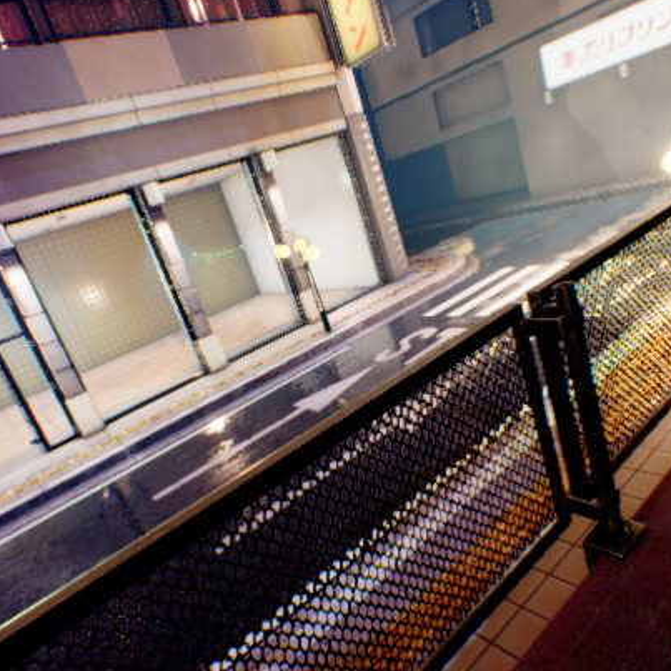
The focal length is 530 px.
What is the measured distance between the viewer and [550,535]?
251 centimetres

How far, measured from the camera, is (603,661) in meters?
1.99

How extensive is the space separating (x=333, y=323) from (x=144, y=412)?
4.68 metres

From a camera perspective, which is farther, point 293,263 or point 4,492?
point 293,263

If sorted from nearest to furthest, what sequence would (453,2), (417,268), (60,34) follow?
(60,34)
(417,268)
(453,2)

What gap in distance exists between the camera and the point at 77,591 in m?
1.30

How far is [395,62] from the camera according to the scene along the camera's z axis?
2449cm

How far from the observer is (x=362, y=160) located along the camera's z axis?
1422 centimetres

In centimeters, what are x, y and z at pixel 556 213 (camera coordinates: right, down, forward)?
(760, -415, 1828)

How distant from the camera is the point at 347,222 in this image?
607 inches

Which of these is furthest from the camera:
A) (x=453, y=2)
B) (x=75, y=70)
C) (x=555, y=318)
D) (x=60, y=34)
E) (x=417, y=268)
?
(x=453, y=2)

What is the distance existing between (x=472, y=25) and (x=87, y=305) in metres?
17.8

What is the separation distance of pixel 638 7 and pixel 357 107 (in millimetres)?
9919

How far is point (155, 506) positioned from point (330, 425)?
6305mm

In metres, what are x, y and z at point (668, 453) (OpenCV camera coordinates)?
(2.88, 1.02, 4.53)

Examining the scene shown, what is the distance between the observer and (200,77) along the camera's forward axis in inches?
451

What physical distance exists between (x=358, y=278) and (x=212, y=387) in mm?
6618

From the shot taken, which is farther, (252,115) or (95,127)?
(252,115)

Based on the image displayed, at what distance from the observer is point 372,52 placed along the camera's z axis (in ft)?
40.4

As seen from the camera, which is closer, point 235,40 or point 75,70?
point 75,70

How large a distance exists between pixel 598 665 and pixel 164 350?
52.8 ft

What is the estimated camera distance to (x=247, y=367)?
38.2 ft

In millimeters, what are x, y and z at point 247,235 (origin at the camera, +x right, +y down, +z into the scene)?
(-3302, -3736, 20189)
